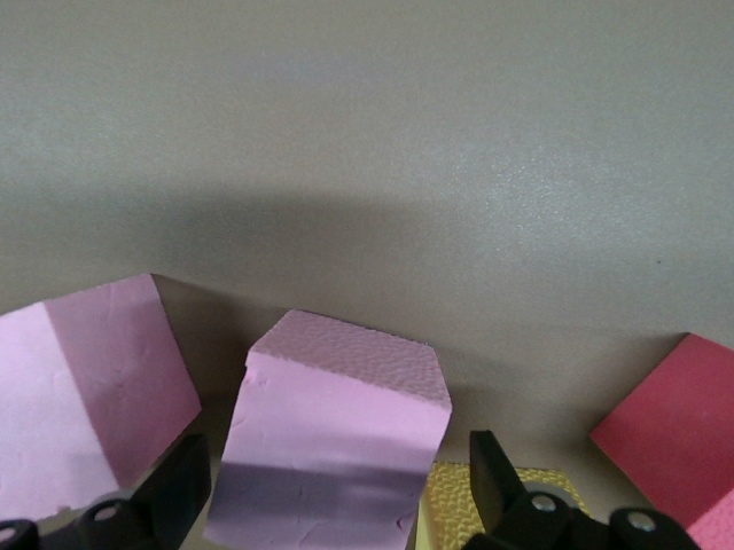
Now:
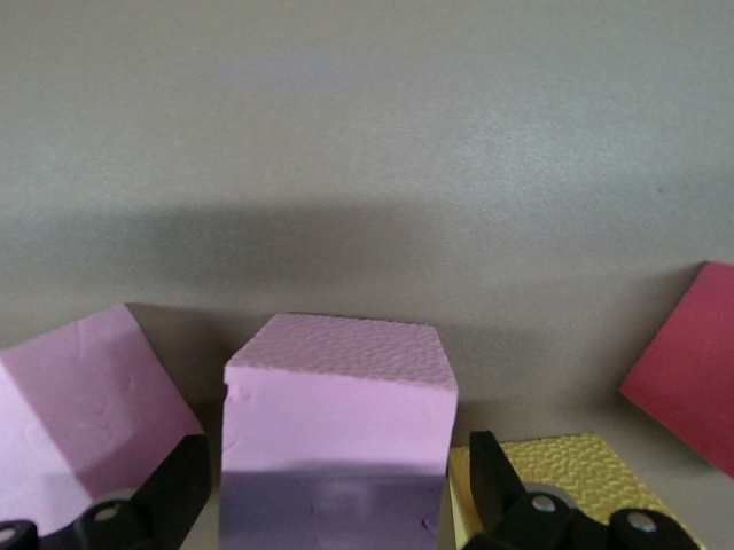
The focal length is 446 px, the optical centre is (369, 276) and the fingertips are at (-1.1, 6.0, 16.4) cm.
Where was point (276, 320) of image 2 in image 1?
[291, 315]
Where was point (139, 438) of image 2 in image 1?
[147, 402]
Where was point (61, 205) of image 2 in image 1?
[108, 172]
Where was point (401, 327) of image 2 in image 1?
[404, 342]
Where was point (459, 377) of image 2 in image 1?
[452, 398]
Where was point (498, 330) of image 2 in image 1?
[490, 361]
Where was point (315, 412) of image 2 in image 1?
[322, 407]
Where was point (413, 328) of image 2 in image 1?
[414, 345]
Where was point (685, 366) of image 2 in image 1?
[655, 423]
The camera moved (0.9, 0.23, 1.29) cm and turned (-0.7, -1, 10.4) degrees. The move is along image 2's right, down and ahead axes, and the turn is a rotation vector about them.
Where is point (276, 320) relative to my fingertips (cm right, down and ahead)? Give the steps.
Match in image 1: (291, 315)
Lens distortion: small
With the camera's turn undone = (291, 315) rotated by (0.7, 1, -10.4) degrees = (307, 322)
Shift in x = 307 - 276 = 31 px
Pixels from centre = 307 - 369 = -62 px
Depth = (focal length * move right - pixels from centre * move ahead) / shift = (446 * 0.9 - (-62) * 1.29) / 31 = (401.4 - (-79.98)) / 31 = 481.38 / 31 = 15.5 cm
Right of the camera = (x - centre x) * depth / focal length = (276 - 369) * 15.5 / 446 = -3.2 cm
Down from the camera = (y - centre y) * depth / focal length = (320 - 276) * 15.5 / 446 = 1.5 cm
From the fingertips = (right, down, depth) - fingertips = (-3.2, 1.5, 15.5) - (-1.1, 6.0, 16.4) = (-2.1, -4.5, -0.9) cm
Would the fingertips close on that exact spot? no
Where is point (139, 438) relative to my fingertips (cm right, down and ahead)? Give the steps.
Match in image 1: (147, 402)
Lens distortion: small
With the camera's turn undone = (147, 402) rotated by (0.7, 1, -10.4) degrees = (183, 432)
Shift in x = 183 - 139 = 44 px
Pixels from centre = 183 - 369 = -186 px
Depth = (focal length * move right - pixels from centre * move ahead) / shift = (446 * 0.9 - (-186) * 1.29) / 44 = (401.4 - (-239.94)) / 44 = 641.34 / 44 = 14.6 cm
Right of the camera = (x - centre x) * depth / focal length = (139 - 369) * 14.6 / 446 = -7.5 cm
Down from the camera = (y - centre y) * depth / focal length = (438 - 276) * 14.6 / 446 = 5.3 cm
From the fingertips = (right, down, depth) - fingertips = (-7.5, 5.3, 14.6) - (-1.1, 6.0, 16.4) = (-6.4, -0.7, -1.8) cm
Would the fingertips close on that exact spot? no
